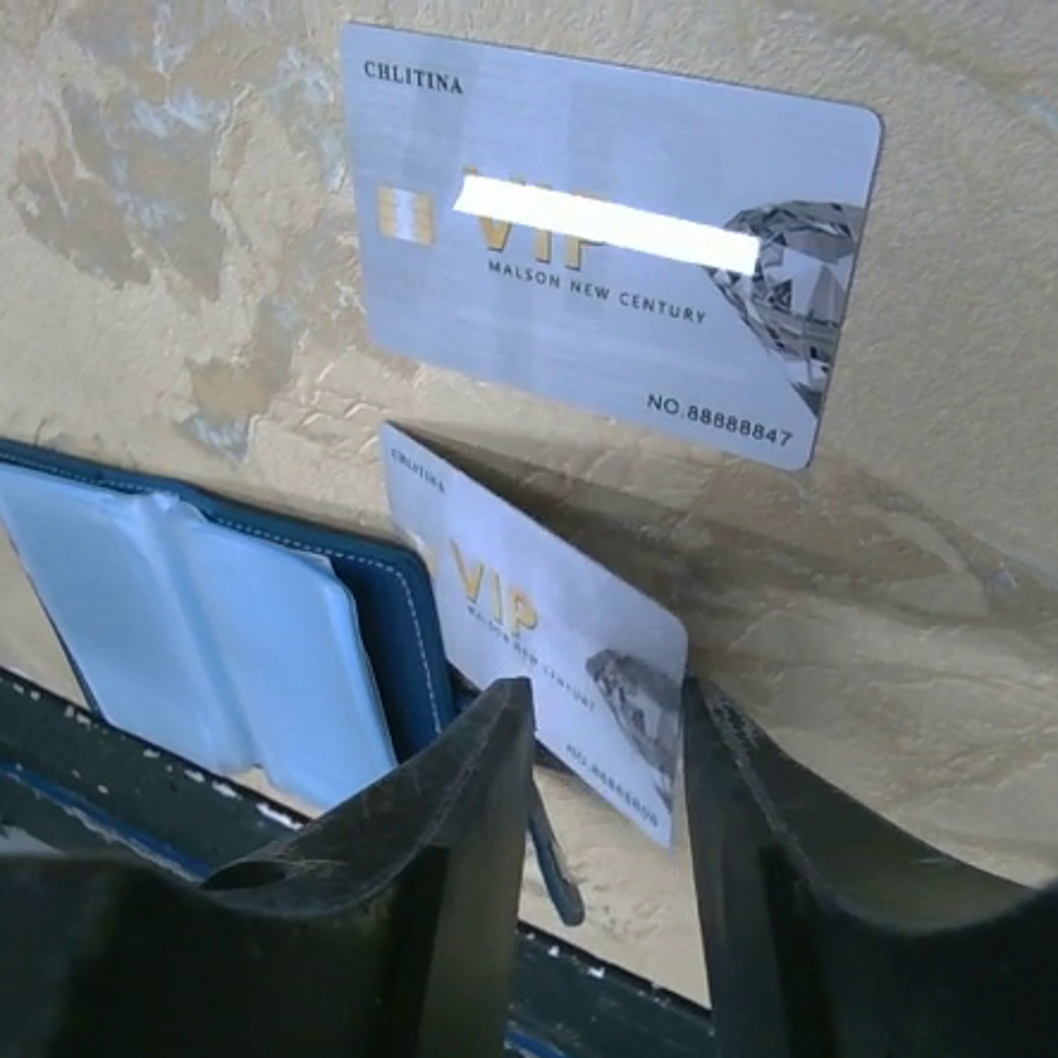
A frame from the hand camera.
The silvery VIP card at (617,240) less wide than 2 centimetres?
no

